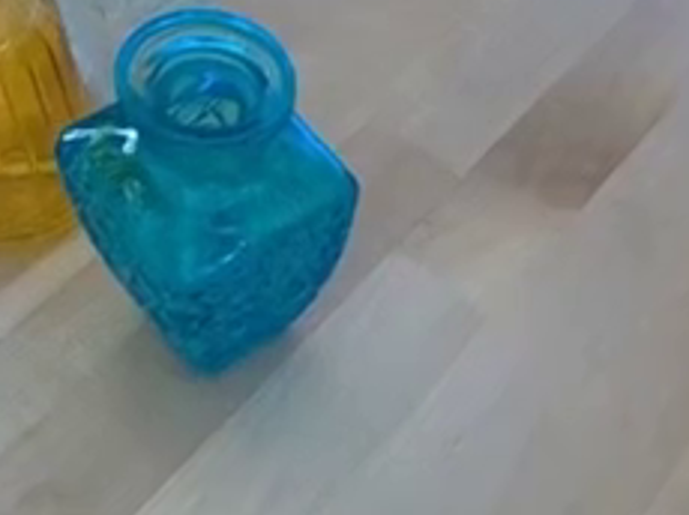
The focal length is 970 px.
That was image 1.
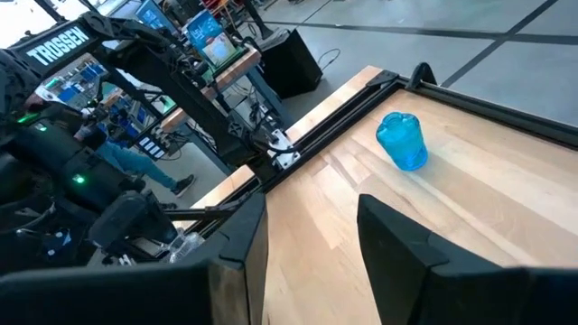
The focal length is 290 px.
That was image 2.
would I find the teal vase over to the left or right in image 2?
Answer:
right
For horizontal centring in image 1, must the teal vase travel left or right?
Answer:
right
